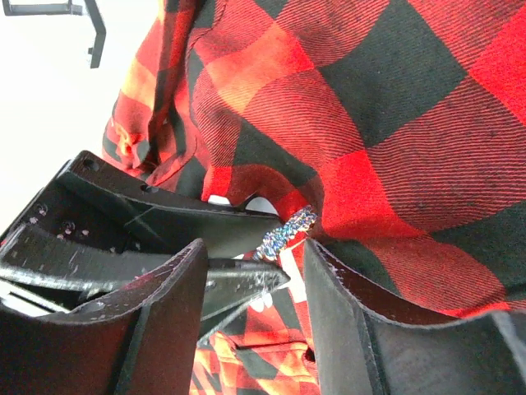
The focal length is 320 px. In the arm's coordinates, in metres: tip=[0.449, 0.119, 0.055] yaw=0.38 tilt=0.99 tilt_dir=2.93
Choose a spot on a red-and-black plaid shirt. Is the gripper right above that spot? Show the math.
Red-and-black plaid shirt: at (375, 111)
Where the gripper would land: (290, 229)
Gap right in the picture ≈ 0.040 m
Gap up in the picture ≈ 0.062 m
Picture right, in the arm's axes = (cos(yaw), sin(yaw)) = (cos(0.38), sin(0.38)) = (0.929, 0.371)
Picture up, in the arm's axes = (-sin(yaw), cos(yaw)) = (-0.371, 0.929)
Move = gap right × picture right + gap up × picture up = 0.040 × (0.929, 0.371) + 0.062 × (-0.371, 0.929) = (0.014, 0.072) m
Target = tip + move = (0.449, 0.119) + (0.014, 0.072) = (0.463, 0.191) m
Distance to move = √(0.014² + 0.072²) = 0.073 m
Lined up (within 0.02 m)? 0.073 ≥ 0.02, so no
